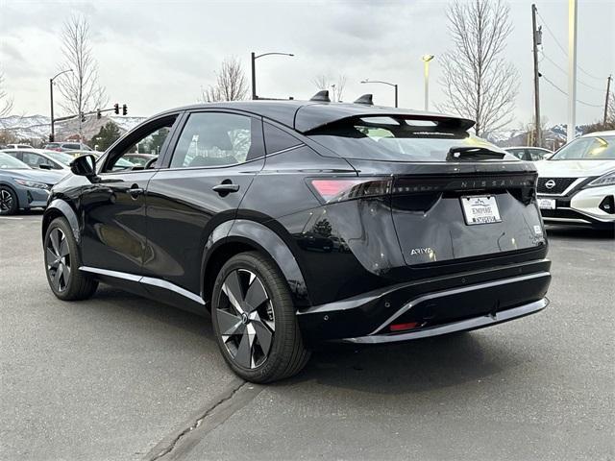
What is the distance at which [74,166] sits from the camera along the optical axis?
4.86 meters

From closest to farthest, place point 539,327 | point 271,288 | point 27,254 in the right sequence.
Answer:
point 271,288 < point 539,327 < point 27,254

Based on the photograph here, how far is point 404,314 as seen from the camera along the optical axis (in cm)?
288

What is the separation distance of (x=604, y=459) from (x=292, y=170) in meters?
2.00

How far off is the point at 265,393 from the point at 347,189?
4.03ft

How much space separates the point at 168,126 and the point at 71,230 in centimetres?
145

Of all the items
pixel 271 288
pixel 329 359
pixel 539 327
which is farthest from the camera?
pixel 539 327

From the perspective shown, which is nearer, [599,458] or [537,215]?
[599,458]

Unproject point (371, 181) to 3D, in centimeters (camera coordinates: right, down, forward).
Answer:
(31, -24, 292)

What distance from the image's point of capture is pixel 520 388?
335 centimetres

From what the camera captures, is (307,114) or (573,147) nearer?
(307,114)

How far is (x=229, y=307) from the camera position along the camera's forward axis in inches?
137

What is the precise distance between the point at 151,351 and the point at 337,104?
2037 mm

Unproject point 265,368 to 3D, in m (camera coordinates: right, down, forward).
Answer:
(-0.23, 0.75, 3.25)

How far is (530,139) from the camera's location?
46.9 m

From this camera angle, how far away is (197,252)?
145 inches

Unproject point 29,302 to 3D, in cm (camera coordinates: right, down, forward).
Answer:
(-247, 63, 528)

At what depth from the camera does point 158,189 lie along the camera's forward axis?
13.2ft

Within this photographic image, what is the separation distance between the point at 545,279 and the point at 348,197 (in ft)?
4.62

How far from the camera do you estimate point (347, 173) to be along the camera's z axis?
2.99m

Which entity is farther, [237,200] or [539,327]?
[539,327]

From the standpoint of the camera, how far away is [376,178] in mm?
2918

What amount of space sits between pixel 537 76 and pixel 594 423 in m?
26.6
